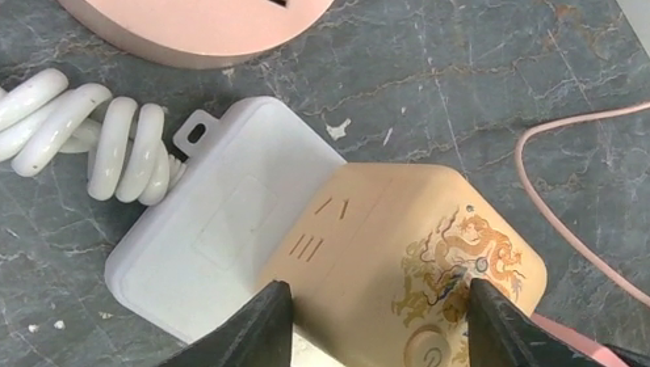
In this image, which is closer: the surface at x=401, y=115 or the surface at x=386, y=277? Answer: the surface at x=386, y=277
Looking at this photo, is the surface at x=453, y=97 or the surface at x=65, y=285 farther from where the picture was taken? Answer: The surface at x=453, y=97 is more distant.
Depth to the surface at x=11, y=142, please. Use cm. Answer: I'd say 16 centimeters.
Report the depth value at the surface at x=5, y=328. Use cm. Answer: Somewhere near 18 centimeters.
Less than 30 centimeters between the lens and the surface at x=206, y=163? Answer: Yes
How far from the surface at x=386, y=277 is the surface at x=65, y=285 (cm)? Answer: Around 11 centimeters, point to point.
